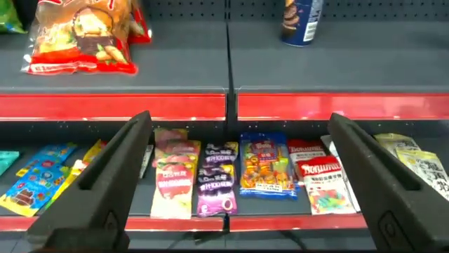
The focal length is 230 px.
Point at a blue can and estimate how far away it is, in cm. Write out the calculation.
Location: (303, 11)
Edge pixels: (283, 20), (317, 24)
Size in pixels = √((317 − 283)² + (24 − 20)²) = 34 px
True size ≈ 5.9 cm
Depth = focal length × true size ÷ size in pixels = 230 × 5.9 ÷ 34 = 39.9 cm
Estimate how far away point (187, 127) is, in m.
0.791
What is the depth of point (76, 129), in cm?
84.5
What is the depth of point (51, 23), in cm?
36.3
